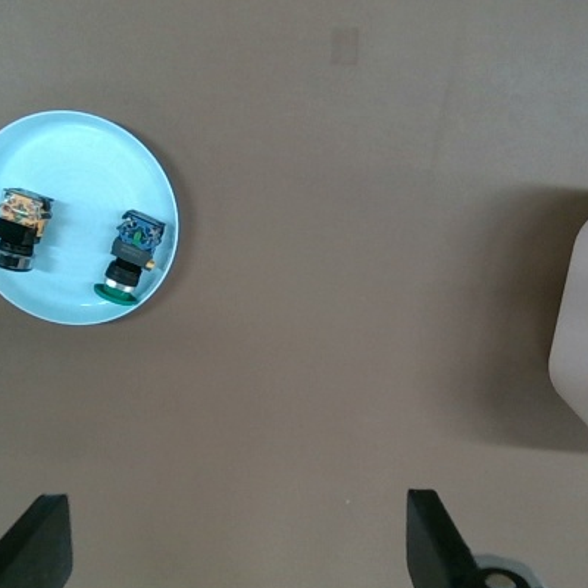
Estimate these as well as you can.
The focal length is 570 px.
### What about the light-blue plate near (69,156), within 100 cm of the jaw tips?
Yes.

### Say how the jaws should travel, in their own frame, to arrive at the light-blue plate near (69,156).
Left by 17.0 cm, up by 14.6 cm, forward by 33.9 cm.

